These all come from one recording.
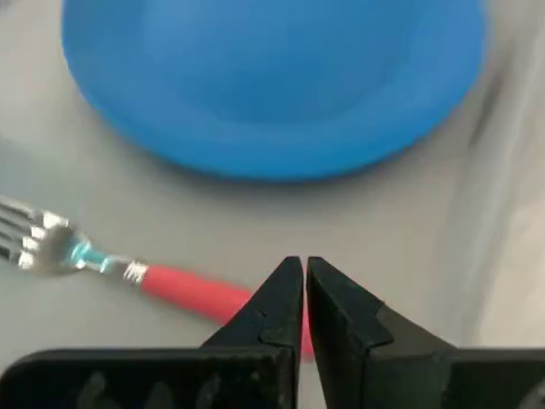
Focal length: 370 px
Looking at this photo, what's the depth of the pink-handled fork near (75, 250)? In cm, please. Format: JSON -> {"answer_cm": 16.0}
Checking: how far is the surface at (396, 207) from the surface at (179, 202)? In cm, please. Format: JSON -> {"answer_cm": 9.5}
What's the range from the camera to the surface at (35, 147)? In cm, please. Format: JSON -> {"answer_cm": 17.9}
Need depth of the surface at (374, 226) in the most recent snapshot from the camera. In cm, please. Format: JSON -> {"answer_cm": 15.6}
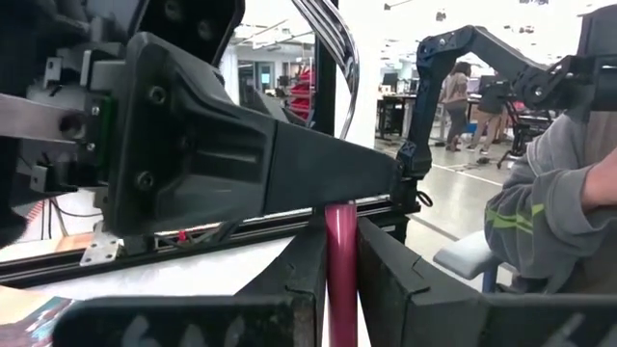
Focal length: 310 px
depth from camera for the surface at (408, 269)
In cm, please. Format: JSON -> {"answer_cm": 6.8}
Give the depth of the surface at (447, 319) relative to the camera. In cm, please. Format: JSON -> {"answer_cm": 4.6}
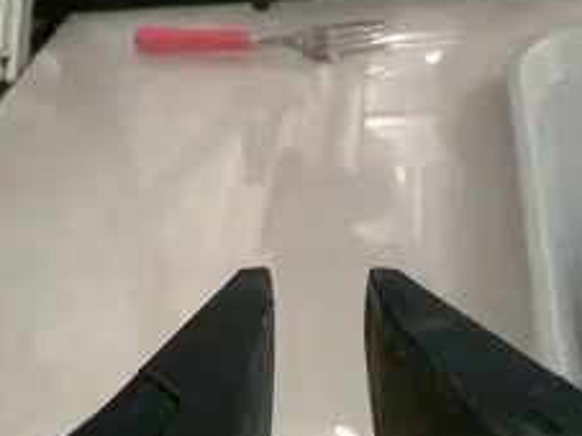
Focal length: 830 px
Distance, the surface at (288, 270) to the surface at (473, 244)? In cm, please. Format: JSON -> {"answer_cm": 9.1}
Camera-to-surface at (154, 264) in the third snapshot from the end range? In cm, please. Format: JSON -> {"answer_cm": 15.6}
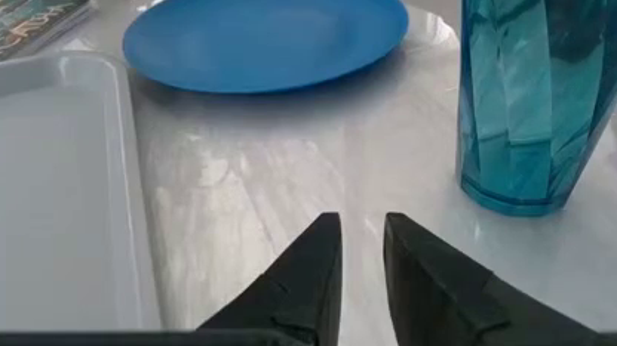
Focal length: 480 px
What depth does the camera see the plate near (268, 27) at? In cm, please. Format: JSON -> {"answer_cm": 47.7}
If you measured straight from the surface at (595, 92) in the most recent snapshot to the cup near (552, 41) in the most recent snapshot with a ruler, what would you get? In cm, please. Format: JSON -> {"answer_cm": 3.2}
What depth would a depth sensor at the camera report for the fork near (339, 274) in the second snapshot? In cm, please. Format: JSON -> {"answer_cm": 9.4}
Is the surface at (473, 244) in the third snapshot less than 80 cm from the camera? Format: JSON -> {"answer": true}
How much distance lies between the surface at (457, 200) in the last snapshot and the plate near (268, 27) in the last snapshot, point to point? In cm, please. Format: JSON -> {"answer_cm": 28.9}
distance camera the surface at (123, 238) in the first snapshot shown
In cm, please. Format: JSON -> {"answer_cm": 16.1}
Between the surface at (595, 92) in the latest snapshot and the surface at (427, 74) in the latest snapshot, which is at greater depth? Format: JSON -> {"answer": "surface at (427, 74) in the latest snapshot"}
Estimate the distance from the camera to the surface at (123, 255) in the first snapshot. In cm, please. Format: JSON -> {"answer_cm": 15.8}
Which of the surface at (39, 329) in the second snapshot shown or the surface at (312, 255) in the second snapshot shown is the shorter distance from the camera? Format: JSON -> {"answer": "surface at (312, 255) in the second snapshot shown"}
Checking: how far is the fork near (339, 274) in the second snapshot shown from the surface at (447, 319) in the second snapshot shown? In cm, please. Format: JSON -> {"answer_cm": 4.9}
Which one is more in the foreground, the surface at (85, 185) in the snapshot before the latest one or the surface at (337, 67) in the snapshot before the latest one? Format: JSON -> {"answer": "surface at (85, 185) in the snapshot before the latest one"}
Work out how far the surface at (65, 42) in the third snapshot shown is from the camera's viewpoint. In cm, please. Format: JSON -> {"answer_cm": 67.7}
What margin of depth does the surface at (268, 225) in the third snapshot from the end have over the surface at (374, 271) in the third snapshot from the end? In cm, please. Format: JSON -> {"answer_cm": 71.9}
